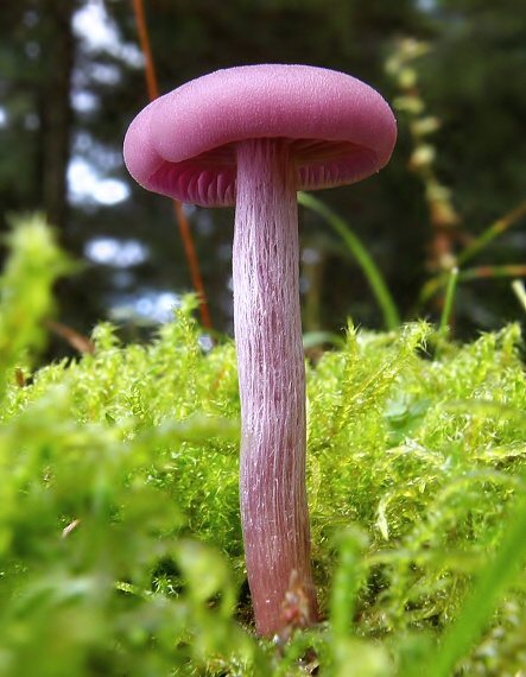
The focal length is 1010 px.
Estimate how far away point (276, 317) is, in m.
0.136
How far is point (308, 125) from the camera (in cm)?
12.3
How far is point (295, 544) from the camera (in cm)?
13.2
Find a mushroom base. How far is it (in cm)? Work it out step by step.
Location: (272, 388)
Endpoints: (261, 139), (283, 631)
Apparent span = √((283 - 261)² + (631 - 139)²) = 492 px
True span ≈ 6.6 cm
Depth = focal length × true span / apparent span = 1010 × 6.6 / 492 = 13.5 cm
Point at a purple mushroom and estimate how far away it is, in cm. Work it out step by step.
Location: (263, 183)
Endpoints: (258, 69), (281, 630)
Apparent span = √((281 - 258)² + (630 - 69)²) = 561 px
True span ≈ 7.5 cm
Depth = focal length × true span / apparent span = 1010 × 7.5 / 561 = 13.5 cm
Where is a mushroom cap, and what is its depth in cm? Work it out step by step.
Location: (254, 112)
Endpoints: (126, 145), (392, 114)
Apparent span = √((392 - 126)² + (145 - 114)²) = 268 px
True span ≈ 3.3 cm
Depth = focal length × true span / apparent span = 1010 × 3.3 / 268 = 12.4 cm
